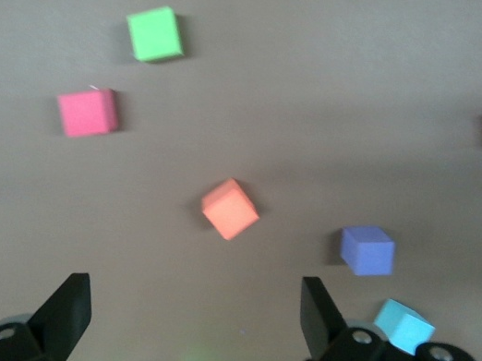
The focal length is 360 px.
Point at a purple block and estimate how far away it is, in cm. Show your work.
Pixel: (367, 247)
Opposite edges: (341, 251), (393, 251)
Size in pixels = 393 - 341 = 52 px
Actual size ≈ 8.6 cm
Distance from the camera = focal length * actual size / size in pixels = 360 * 8.6 / 52 = 59.5 cm
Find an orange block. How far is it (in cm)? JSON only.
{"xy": [229, 210], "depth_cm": 55.3}
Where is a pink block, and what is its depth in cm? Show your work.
Pixel: (88, 113)
Opposite edges: (61, 117), (116, 109)
Size in pixels = sqrt((116 - 61)^2 + (117 - 109)^2) = 56 px
Actual size ≈ 8.1 cm
Distance from the camera = focal length * actual size / size in pixels = 360 * 8.1 / 56 = 52.1 cm
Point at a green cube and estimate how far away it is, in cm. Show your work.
Pixel: (153, 28)
Opposite edges: (150, 10), (159, 59)
Size in pixels = sqrt((159 - 150)^2 + (59 - 10)^2) = 50 px
Actual size ≈ 6.5 cm
Distance from the camera = focal length * actual size / size in pixels = 360 * 6.5 / 50 = 46.8 cm
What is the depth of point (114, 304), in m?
0.647
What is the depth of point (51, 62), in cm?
54.4
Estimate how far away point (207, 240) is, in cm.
62.6
